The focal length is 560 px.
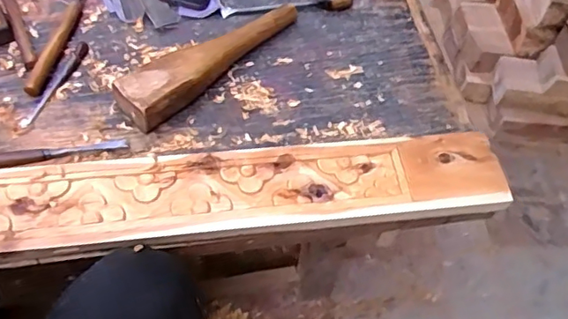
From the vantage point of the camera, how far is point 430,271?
1.12 meters

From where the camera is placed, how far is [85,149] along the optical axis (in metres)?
0.67

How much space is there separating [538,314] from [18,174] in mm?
972

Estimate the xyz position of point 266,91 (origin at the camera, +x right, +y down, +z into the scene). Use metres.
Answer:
(-0.023, -0.090, 0.741)

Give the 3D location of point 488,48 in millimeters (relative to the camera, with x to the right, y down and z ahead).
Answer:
(482, -261, 1327)

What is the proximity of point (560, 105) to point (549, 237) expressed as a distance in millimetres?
305

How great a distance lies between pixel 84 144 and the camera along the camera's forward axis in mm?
671

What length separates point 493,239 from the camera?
116.9 cm

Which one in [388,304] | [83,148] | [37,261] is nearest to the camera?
[37,261]

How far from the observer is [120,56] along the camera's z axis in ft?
2.48

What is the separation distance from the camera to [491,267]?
3.731 ft

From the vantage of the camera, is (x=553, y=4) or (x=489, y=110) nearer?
(x=553, y=4)

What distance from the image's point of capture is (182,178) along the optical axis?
2.050ft

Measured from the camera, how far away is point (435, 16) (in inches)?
63.38

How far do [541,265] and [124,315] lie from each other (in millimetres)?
913

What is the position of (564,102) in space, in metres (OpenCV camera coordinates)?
(0.628, -0.127, 1.260)

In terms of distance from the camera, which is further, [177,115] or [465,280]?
[465,280]

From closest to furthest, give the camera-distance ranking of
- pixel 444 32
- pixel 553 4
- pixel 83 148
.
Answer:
pixel 83 148 → pixel 553 4 → pixel 444 32

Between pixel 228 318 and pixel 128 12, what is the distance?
1.866 ft

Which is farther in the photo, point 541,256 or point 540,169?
point 540,169

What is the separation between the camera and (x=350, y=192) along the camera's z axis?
632 mm

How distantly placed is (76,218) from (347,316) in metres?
0.63

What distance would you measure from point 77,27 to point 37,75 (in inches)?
4.08
